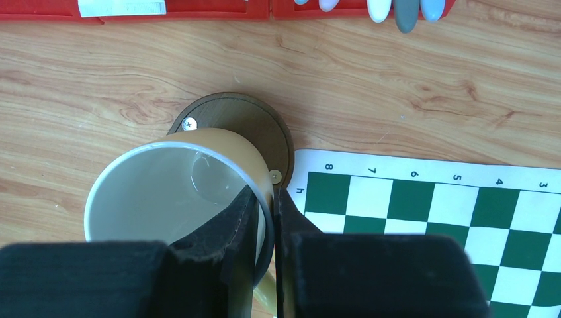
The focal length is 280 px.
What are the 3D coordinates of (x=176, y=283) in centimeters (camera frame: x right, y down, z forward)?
(-1.4, 1.8, 4.0)

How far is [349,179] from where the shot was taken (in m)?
0.25

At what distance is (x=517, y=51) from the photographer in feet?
0.73

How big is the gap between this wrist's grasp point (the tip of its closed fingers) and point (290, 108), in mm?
107

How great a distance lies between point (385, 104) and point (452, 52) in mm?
65

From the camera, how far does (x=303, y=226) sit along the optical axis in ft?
0.29

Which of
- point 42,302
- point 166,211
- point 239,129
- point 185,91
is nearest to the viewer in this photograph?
point 42,302

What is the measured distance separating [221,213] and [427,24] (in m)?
0.22

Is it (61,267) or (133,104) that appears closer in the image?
(61,267)

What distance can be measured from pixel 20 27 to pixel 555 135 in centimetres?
45.1

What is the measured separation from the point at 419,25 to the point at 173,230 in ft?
0.76

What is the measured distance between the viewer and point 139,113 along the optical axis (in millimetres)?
242

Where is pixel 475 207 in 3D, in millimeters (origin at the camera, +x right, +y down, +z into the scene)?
(175, 44, 248)

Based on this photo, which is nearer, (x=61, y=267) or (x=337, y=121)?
(x=61, y=267)

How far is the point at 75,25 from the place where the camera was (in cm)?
22.8

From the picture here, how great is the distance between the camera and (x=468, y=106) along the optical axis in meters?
0.23

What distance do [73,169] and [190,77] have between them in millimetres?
137

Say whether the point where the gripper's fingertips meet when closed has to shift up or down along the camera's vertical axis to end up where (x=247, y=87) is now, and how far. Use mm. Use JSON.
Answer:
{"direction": "up", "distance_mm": 76}

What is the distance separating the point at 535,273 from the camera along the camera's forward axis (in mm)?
260

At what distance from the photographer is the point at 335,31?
223mm

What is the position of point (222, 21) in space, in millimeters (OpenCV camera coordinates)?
(-44, -108, 225)

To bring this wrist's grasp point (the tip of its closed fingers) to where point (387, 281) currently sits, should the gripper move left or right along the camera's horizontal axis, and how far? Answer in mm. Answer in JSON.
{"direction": "right", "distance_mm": 18}

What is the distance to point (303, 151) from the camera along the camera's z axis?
24.3cm

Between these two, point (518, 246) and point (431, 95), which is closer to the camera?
point (431, 95)

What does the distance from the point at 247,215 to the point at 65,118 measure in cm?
23.3

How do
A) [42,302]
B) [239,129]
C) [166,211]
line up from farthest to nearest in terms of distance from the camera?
[239,129], [166,211], [42,302]

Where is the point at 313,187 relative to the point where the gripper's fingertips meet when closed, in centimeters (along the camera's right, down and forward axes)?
(3.7, 0.9, 10.0)
